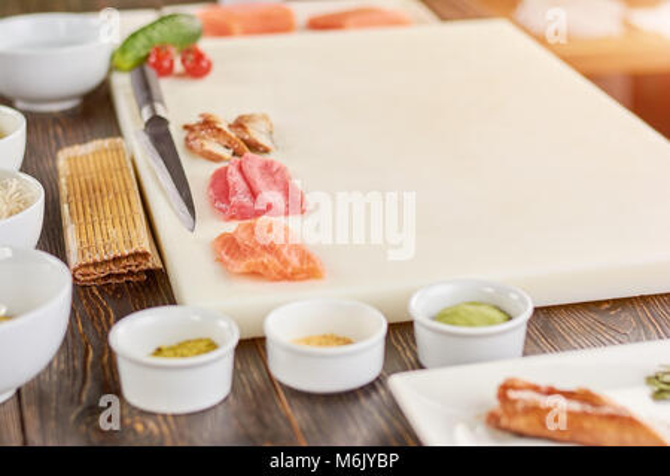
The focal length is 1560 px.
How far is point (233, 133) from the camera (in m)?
1.411
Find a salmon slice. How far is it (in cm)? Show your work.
Position in the image: (267, 252)
Endpoints: (215, 240), (322, 267)
Span in pixels = √((322 - 215)² + (267 - 240)²) = 110 px
Actual span ≈ 8.3 cm
Depth = focal length · actual span / span in pixels = 1560 · 8.3 / 110 = 117.7 cm
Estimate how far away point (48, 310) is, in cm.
103.1
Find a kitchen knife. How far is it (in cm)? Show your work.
Position in the image: (163, 143)
Endpoints: (139, 66), (189, 229)
Span in pixels = √((189 - 139)² + (229 - 66)²) = 170 px
Actual span ≈ 15.4 cm
Depth = focal length · actual span / span in pixels = 1560 · 15.4 / 170 = 141.3 cm
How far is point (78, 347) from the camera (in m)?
1.135
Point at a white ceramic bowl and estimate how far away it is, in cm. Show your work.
Position in the image: (174, 372)
Endpoints: (116, 357), (233, 360)
Span in pixels = √((233 - 116)² + (360 - 357)²) = 117 px
Actual span ≈ 7.9 cm
Depth = focal length · actual span / span in pixels = 1560 · 7.9 / 117 = 105.3 cm
